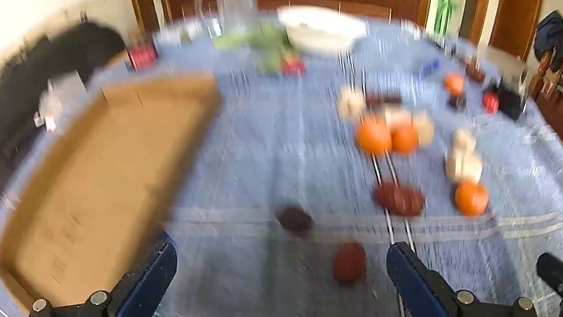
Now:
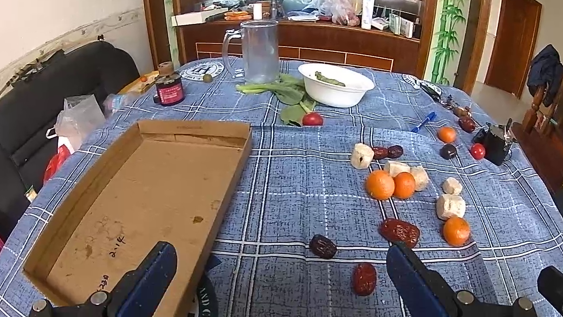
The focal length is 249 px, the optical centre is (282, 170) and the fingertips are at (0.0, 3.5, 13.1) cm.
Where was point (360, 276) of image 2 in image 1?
[344, 260]
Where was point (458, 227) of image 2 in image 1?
[474, 192]
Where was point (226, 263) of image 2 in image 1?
[178, 241]
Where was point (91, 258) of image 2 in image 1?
[53, 244]
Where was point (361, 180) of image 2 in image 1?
[350, 134]
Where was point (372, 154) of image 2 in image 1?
[364, 103]
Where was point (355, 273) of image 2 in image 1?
[337, 256]
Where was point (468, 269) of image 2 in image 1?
[485, 249]
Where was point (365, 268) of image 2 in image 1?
[351, 250]
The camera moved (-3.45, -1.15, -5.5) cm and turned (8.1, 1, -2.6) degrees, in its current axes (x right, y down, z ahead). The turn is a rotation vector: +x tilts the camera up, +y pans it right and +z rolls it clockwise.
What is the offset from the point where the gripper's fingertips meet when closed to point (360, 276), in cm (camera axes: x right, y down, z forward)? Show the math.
In image 1: (344, 260)
Lens distortion: too large to triangulate
Depth by eye ≈ 19.7 cm
Right of the camera ≈ 6.9 cm
Down from the camera ≈ 9.3 cm
Offset = (right, down, depth) − fingertips = (6.9, 9.3, 19.7) − (0.0, 3.5, 13.1) = (6.9, 5.8, 6.6) cm
Is that point where the fingertips would close? no
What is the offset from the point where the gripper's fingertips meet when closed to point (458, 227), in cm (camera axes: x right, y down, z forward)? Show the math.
In image 1: (474, 192)
Lens distortion: too large to triangulate
Depth by eye ≈ 21.9 cm
Right of the camera ≈ 19.4 cm
Down from the camera ≈ 6.3 cm
Offset = (right, down, depth) − fingertips = (19.4, 6.3, 21.9) − (0.0, 3.5, 13.1) = (19.4, 2.8, 8.8) cm
Is that point where the fingertips would close? no
